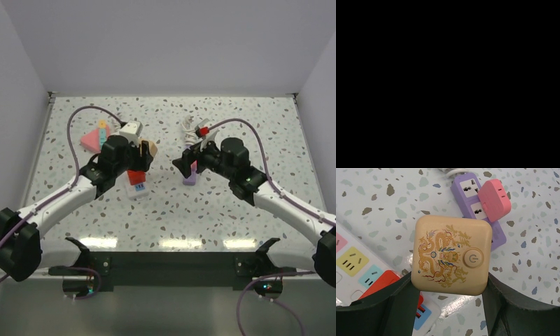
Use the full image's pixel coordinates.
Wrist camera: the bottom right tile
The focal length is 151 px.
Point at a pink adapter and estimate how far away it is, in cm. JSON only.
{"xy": [494, 199], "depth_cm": 25.0}
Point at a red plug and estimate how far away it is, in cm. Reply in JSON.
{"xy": [379, 282], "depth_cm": 17.4}
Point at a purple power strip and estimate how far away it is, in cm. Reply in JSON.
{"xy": [466, 187], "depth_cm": 29.3}
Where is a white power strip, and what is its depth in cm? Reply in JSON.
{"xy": [352, 265], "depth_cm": 22.2}
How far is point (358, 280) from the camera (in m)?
0.220
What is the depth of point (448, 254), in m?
0.106
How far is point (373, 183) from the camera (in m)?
0.282
